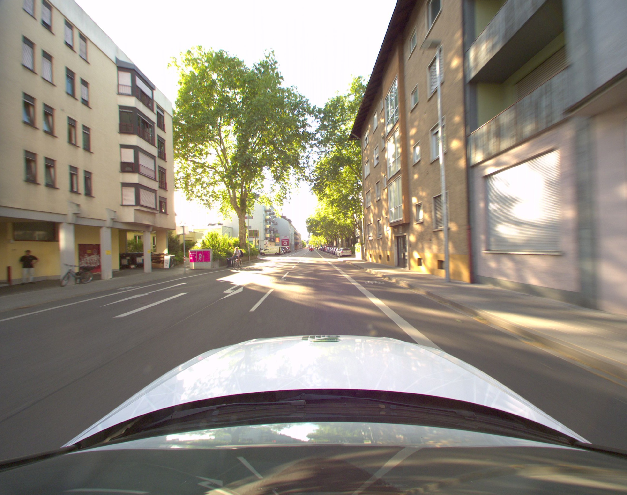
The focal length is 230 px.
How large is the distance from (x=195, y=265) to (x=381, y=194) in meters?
17.9

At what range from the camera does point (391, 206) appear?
1526cm

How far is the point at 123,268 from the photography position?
1996cm

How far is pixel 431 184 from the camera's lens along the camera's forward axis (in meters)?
10.4

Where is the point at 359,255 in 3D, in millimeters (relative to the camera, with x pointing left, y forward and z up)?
(-4670, 26264, -1011)

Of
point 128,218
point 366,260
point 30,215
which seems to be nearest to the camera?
point 30,215

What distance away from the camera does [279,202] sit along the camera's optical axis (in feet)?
142

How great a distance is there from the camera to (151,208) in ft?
58.1

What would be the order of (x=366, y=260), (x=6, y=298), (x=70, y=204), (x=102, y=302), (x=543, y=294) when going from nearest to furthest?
(x=543, y=294) < (x=102, y=302) < (x=6, y=298) < (x=70, y=204) < (x=366, y=260)

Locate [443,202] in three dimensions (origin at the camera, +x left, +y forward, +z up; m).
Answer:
(-5.14, 9.65, 1.75)

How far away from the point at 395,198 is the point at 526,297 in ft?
31.3

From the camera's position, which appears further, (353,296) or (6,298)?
(6,298)

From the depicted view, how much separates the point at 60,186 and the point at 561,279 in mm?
20394

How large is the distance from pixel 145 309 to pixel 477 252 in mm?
10103

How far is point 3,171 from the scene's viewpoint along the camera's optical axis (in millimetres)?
9950

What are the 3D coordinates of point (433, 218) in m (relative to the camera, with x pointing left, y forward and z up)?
(-5.14, 10.41, 1.21)

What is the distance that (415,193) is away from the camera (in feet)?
39.2

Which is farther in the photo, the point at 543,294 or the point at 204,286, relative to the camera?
the point at 204,286

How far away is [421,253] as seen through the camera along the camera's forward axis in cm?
1154

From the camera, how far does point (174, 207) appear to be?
22393 mm

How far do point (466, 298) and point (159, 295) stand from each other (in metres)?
9.68

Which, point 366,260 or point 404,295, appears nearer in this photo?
point 404,295

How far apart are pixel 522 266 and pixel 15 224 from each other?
22842 millimetres
